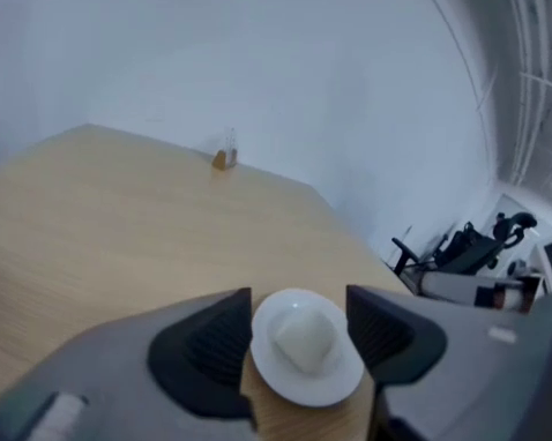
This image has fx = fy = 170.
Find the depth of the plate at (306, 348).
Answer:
19.6 centimetres, roughly.
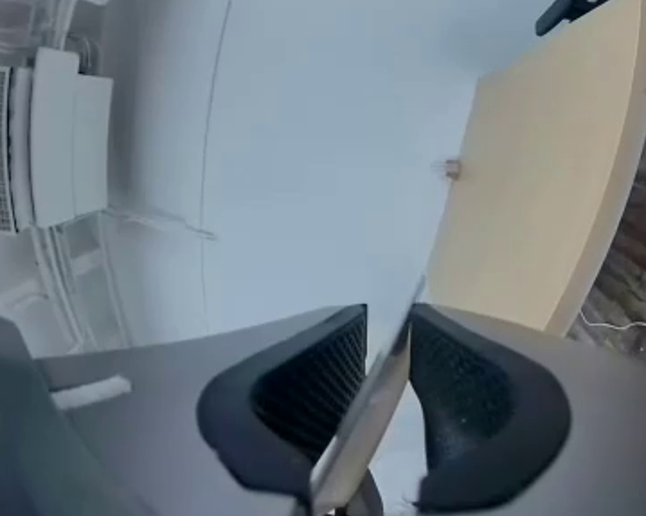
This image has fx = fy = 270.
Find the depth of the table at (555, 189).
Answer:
33.5 centimetres, roughly.
